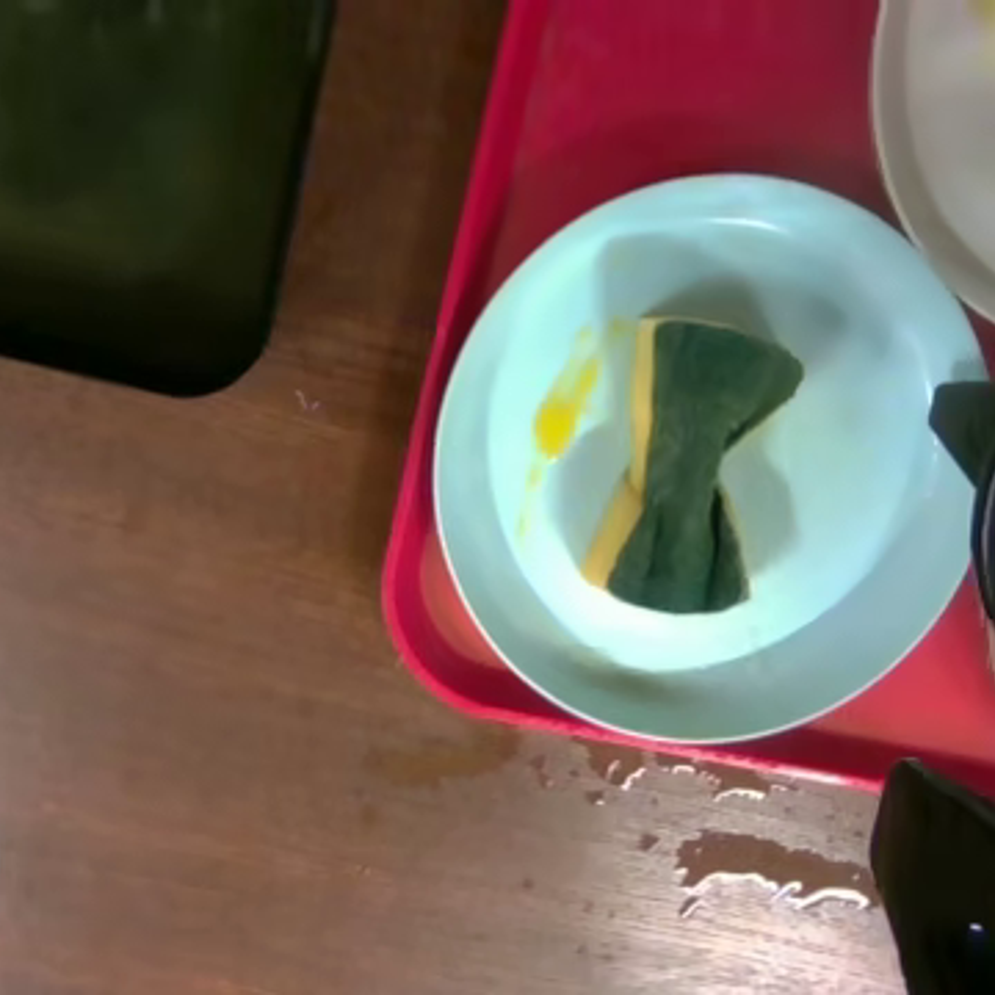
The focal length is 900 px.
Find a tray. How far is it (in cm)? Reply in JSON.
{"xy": [648, 92], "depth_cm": 29.1}
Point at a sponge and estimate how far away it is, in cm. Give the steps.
Pixel: (717, 377)
Edge pixels: (656, 609), (727, 327)
Size in pixels = √((727 − 656)² + (609 − 327)²) = 291 px
True size ≈ 9.1 cm
Distance from the camera = focal length × true size / size in pixels = 900 × 9.1 / 291 = 28.1 cm
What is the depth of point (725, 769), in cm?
33.4
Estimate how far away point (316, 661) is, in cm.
31.8
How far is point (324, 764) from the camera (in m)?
0.32
